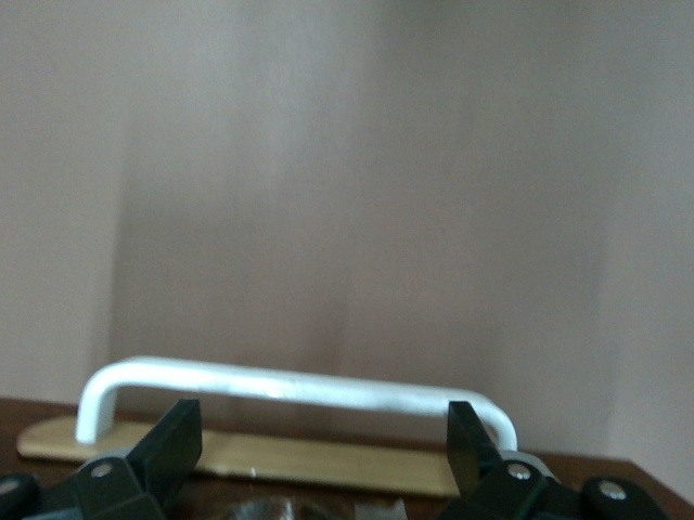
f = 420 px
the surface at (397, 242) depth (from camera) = 300 mm
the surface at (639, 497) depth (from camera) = 93 mm
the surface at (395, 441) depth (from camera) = 186 mm
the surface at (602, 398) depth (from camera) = 314 mm
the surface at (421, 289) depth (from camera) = 303 mm
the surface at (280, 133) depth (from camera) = 291 mm
